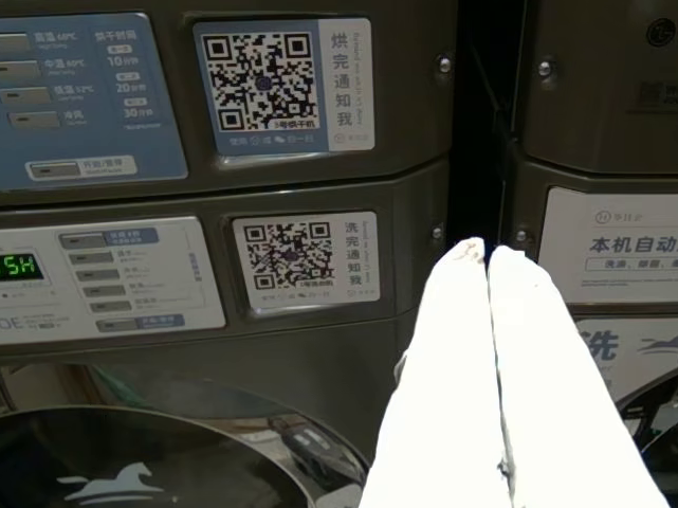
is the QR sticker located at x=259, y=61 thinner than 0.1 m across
yes
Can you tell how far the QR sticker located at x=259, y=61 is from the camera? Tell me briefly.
Measured from the camera, the QR sticker located at x=259, y=61 is 0.407 m away.
